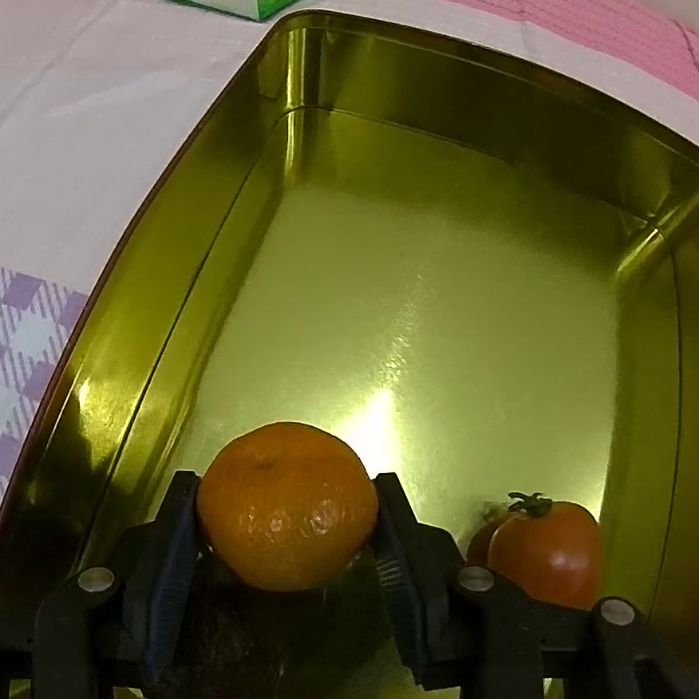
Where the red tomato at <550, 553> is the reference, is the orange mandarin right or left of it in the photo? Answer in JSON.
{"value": "left"}
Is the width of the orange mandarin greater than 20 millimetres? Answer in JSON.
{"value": true}
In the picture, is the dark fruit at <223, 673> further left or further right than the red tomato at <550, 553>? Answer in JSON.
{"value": "left"}
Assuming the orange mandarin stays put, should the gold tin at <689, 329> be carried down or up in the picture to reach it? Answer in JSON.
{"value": "down"}
